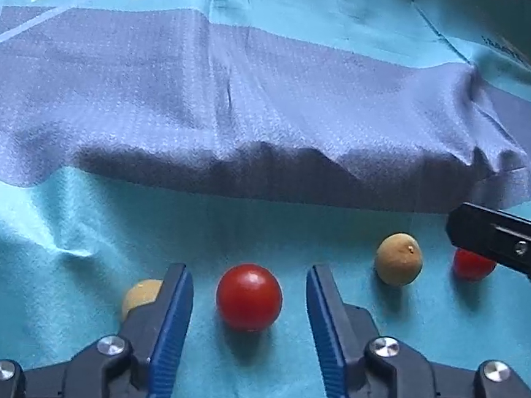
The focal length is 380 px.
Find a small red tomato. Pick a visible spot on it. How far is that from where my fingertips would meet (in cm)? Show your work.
Where the fingertips would meet: at (254, 279), depth ≈ 13.1 cm
Small red tomato: at (249, 293), depth ≈ 14.7 cm
Ahead = object depth − fingertip depth = 14.7 − 13.1 = 1.6 cm
Right of the fingertips ≈ -0.2 cm
Down from the fingertips ≈ 1.0 cm
Total distance = √(ahead² + right² + down²) = √(1.6² + (-0.2)² + 1.0²) = 1.9 cm
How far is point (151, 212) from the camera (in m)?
0.16
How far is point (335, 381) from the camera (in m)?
0.08
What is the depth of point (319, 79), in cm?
25.8
